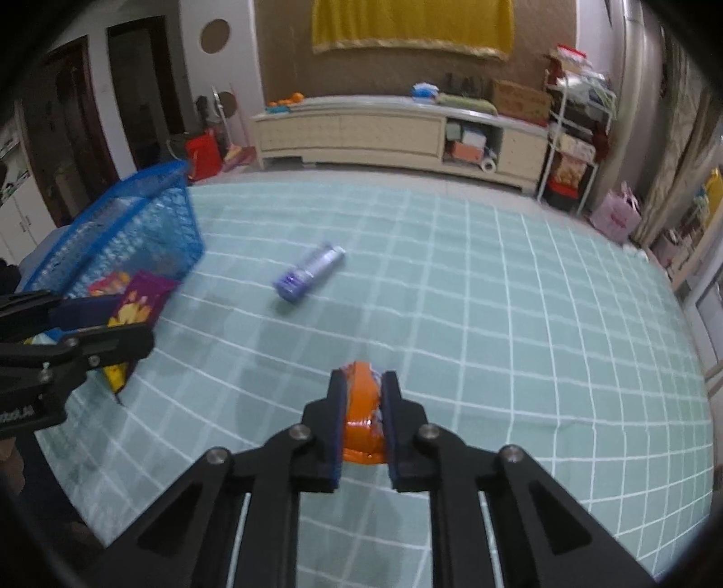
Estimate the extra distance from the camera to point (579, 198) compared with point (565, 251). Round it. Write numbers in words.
eighty-one centimetres

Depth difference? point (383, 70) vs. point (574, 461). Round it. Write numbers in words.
one hundred five centimetres

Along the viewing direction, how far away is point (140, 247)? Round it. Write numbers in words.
nineteen centimetres

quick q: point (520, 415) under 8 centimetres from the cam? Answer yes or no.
no

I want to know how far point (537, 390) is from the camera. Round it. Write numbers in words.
twenty centimetres

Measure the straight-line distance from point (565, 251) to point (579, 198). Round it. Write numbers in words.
one hundred thirty-five centimetres

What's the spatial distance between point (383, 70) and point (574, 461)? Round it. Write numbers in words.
one hundred eighty-seven centimetres

